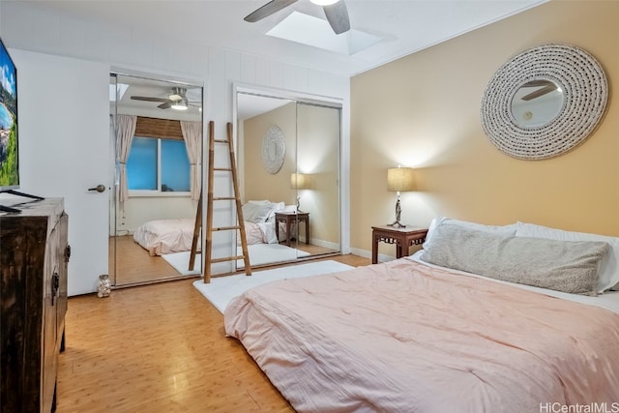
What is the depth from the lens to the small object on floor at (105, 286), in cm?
308.0
